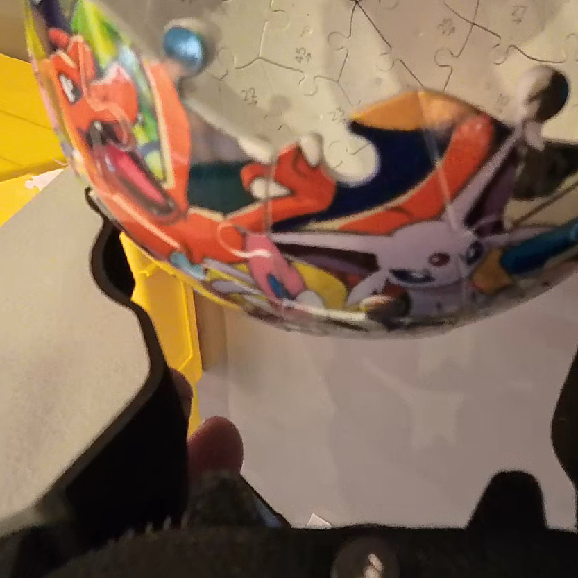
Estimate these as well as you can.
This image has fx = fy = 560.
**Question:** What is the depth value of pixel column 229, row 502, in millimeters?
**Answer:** 64 mm

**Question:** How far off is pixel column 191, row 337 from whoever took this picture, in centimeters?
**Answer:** 32.6 cm

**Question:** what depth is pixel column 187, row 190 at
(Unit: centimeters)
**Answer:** 6.7 cm

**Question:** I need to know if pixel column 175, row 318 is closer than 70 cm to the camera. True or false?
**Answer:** true

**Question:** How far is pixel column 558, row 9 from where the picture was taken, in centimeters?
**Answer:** 13.0 cm

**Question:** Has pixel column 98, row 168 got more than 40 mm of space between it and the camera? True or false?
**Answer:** true

